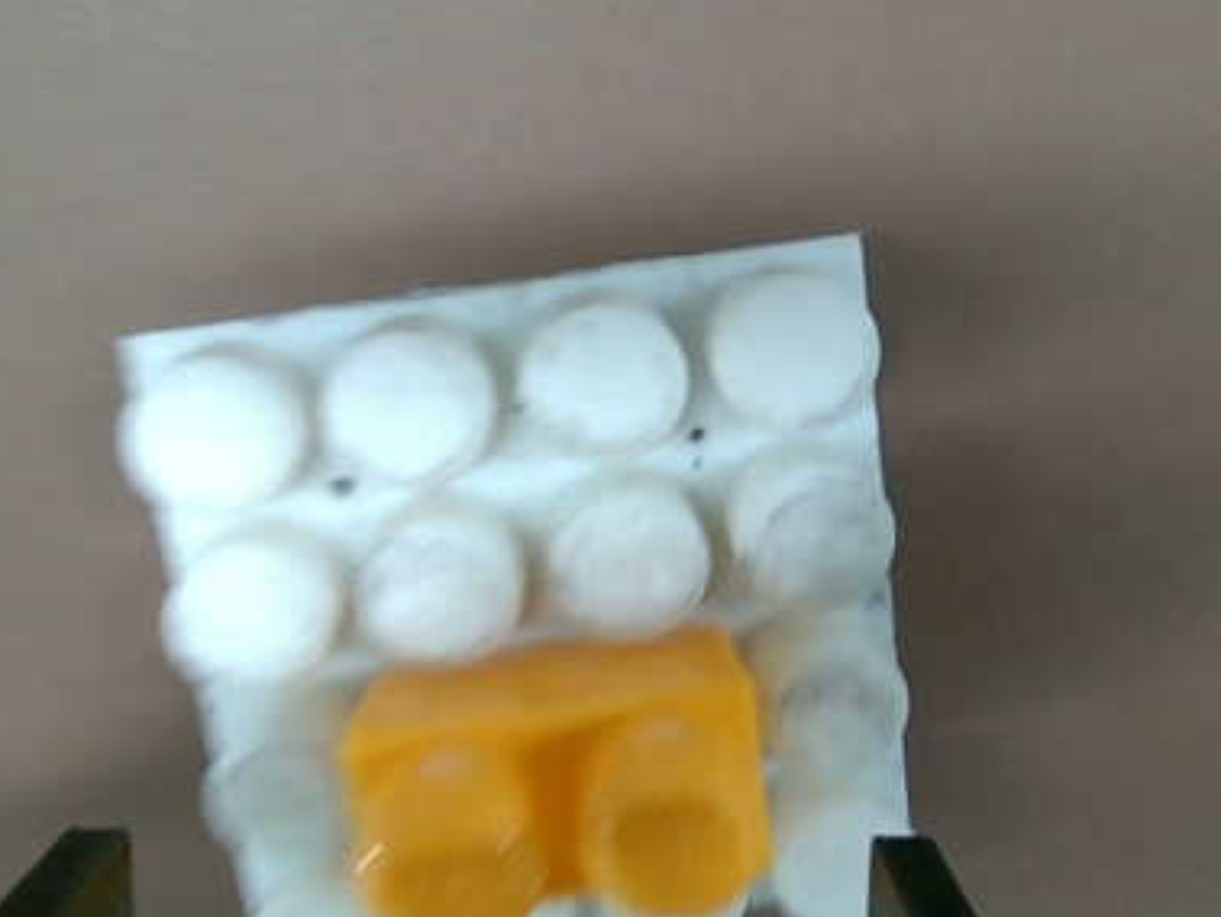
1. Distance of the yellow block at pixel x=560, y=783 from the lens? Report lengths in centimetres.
18.6 centimetres
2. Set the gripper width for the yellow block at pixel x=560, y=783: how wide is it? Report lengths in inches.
1.6 inches
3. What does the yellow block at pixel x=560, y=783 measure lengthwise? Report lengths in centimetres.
6.0 centimetres
